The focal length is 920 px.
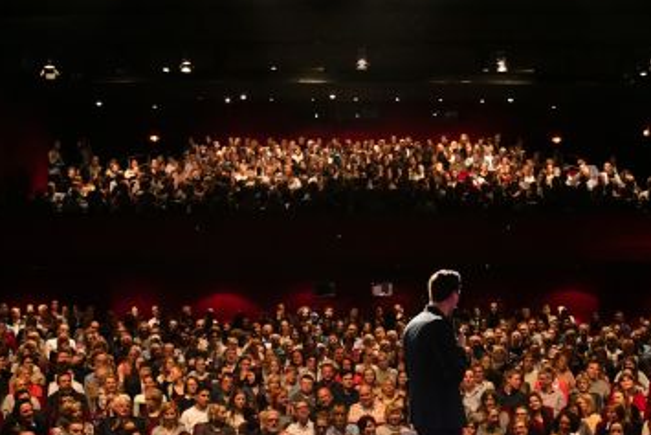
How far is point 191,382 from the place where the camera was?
9.06 metres

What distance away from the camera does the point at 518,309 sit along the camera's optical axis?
17.4 meters

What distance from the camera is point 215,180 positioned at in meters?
17.0

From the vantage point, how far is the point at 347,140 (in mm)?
22782

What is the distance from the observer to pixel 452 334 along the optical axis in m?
4.09

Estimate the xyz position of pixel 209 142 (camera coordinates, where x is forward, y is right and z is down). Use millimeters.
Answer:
(23138, -2886, -1880)

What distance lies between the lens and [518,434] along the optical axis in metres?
7.17

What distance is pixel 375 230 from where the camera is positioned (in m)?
15.9

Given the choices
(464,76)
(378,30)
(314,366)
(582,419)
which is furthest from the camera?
(464,76)

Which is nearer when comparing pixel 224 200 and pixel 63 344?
pixel 63 344

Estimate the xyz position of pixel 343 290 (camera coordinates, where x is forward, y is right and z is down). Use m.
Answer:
(17.54, 0.35, 1.40)

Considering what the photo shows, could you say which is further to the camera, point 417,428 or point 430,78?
point 430,78

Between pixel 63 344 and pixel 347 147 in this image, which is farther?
pixel 347 147

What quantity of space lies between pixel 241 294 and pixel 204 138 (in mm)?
7120

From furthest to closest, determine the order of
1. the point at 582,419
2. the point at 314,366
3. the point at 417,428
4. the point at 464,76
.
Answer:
1. the point at 464,76
2. the point at 314,366
3. the point at 582,419
4. the point at 417,428

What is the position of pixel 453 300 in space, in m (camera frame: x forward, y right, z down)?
(4.20, 0.59, 0.38)

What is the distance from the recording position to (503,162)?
62.8 feet

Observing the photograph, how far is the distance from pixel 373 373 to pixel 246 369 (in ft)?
4.51

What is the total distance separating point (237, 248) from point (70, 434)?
9405 millimetres

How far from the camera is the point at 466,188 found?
636 inches

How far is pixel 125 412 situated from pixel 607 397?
15.1ft

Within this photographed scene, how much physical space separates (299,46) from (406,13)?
2935mm

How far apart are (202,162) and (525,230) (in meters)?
7.51
